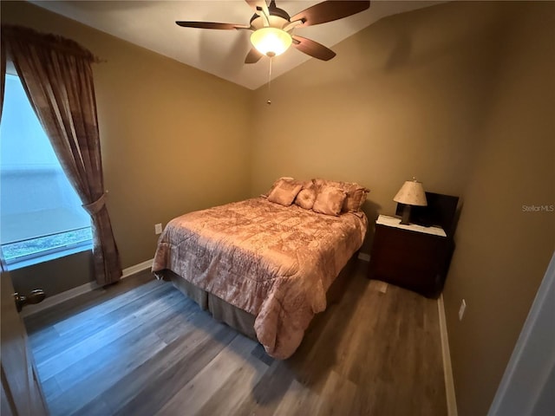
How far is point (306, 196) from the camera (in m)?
2.811
